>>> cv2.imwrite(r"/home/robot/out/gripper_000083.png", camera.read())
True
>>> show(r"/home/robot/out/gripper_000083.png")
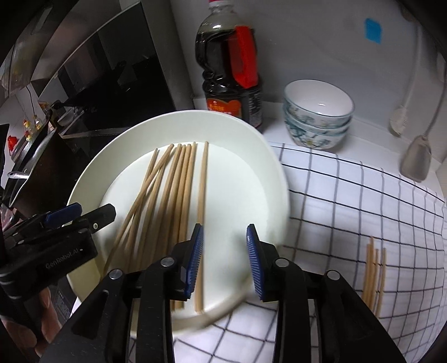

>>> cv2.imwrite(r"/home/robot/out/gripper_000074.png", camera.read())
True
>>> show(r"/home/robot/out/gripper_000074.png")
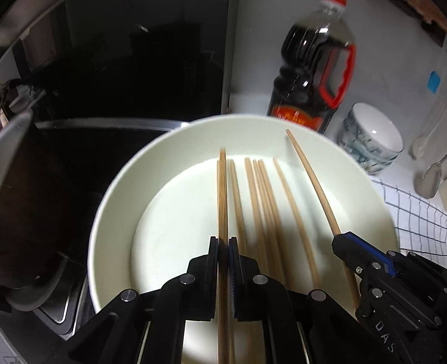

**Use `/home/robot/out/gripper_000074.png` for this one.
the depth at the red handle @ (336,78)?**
0.259 m

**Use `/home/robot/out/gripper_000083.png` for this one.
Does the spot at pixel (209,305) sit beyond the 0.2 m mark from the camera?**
Nope

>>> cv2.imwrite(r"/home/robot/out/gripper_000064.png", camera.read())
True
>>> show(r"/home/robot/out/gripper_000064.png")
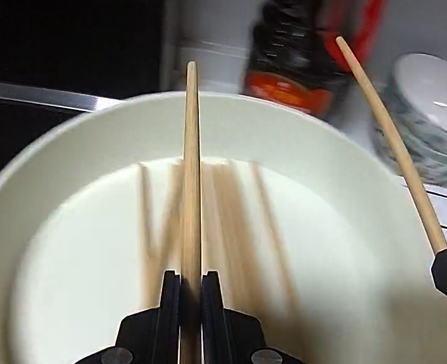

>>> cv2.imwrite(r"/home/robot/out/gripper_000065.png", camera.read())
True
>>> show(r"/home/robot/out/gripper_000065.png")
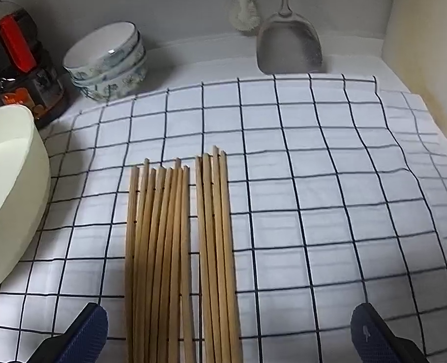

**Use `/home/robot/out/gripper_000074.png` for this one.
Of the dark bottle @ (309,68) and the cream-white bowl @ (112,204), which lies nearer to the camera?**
The cream-white bowl

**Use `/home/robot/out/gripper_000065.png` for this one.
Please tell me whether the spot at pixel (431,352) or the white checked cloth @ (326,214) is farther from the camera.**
The white checked cloth @ (326,214)

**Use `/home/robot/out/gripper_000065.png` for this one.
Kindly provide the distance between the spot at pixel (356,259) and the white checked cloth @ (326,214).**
0.054 m

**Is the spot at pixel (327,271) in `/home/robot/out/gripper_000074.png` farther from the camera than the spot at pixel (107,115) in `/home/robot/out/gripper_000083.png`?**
Nope

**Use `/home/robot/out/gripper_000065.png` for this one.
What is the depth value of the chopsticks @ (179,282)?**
0.251 m

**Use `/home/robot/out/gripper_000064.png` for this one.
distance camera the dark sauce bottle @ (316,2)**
0.259 m

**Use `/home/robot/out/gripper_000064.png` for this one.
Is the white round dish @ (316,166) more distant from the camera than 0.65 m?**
Nope

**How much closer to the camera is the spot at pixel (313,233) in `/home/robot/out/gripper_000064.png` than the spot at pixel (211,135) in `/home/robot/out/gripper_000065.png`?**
0.078 m

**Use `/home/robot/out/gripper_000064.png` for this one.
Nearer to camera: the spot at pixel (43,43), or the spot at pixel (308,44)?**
The spot at pixel (308,44)

